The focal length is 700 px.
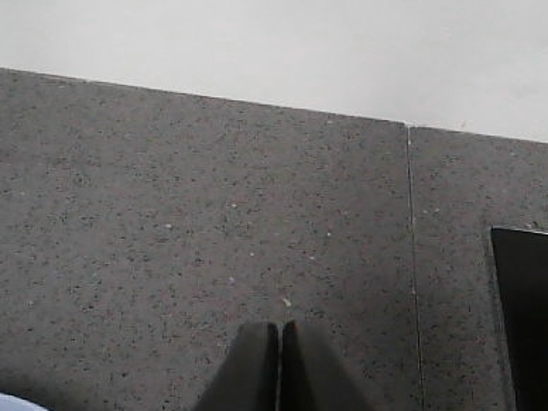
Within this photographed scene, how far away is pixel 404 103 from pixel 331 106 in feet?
0.198

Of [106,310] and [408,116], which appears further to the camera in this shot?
[408,116]

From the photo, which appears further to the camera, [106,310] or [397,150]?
[397,150]

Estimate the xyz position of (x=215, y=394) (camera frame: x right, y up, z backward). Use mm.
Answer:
(-7, -24, -91)

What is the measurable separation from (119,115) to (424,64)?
0.245m

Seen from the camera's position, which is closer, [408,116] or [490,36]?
[490,36]

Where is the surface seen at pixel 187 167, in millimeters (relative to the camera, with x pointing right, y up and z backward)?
(-66, 29, -540)

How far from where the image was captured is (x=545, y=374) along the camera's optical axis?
0.453m

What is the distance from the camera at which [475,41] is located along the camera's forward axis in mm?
525

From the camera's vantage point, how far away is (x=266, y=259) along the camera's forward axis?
19.41 inches

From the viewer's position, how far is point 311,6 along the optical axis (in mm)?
514

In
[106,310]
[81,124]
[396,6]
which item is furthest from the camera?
[81,124]

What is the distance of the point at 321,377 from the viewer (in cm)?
9.6

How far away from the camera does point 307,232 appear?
51.2 cm

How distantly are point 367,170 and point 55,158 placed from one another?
240 mm

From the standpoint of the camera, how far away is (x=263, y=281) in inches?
18.93

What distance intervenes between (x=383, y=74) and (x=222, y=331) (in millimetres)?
244

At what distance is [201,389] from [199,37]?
269 mm

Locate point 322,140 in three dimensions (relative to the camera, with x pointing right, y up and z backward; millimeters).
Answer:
(41, 53, -572)

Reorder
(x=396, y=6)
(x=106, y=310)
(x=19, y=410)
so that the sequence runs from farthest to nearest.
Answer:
(x=396, y=6)
(x=106, y=310)
(x=19, y=410)

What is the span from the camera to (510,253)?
0.513m

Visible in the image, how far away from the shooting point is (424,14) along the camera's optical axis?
51.0 centimetres

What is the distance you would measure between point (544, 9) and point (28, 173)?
0.389 meters
